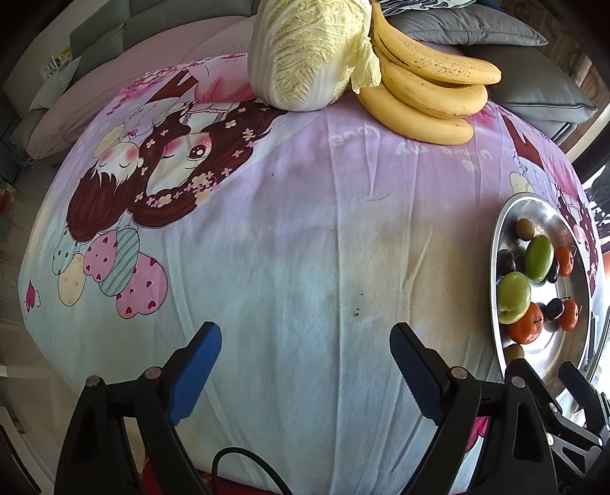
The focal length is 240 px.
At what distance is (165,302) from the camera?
0.172m

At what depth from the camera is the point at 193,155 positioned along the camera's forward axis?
22.5 cm

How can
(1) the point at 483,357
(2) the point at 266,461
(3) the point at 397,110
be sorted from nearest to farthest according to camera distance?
(2) the point at 266,461 < (1) the point at 483,357 < (3) the point at 397,110

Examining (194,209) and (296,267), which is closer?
(296,267)

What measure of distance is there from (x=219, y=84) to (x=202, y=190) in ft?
0.686

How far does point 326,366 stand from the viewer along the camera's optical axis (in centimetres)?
15.3

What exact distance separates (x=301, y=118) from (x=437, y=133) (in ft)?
0.520

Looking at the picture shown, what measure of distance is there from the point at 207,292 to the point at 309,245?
90 millimetres

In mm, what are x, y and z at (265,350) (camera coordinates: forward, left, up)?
(159, 29, -76)

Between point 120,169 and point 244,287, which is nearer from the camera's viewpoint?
point 244,287

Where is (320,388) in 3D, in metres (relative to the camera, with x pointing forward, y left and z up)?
(0.147, -0.011, -0.102)

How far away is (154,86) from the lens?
11.66 inches

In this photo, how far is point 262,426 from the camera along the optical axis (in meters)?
0.136

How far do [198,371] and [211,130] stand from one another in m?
0.254

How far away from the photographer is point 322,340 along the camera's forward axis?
0.161 meters

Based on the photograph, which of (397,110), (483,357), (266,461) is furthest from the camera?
(397,110)

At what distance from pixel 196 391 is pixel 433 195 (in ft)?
0.775

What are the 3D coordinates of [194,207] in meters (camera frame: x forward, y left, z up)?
(0.204, 0.105, 0.039)

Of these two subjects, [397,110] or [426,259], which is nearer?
[426,259]

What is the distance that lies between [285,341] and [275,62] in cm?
23.9

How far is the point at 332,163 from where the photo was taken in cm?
21.3

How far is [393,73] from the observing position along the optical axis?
0.589 ft

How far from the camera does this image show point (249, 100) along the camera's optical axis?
10.23 inches
